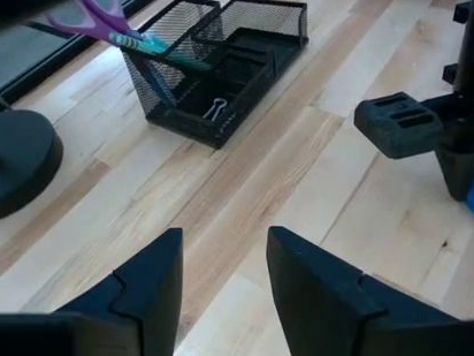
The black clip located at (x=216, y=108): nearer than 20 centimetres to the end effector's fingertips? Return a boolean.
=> False
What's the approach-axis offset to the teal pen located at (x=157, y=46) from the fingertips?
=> 0.29 metres.
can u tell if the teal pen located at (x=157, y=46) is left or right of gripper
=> Left.
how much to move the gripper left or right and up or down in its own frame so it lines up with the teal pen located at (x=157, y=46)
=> 0.05 metres left, then 0.05 metres up.
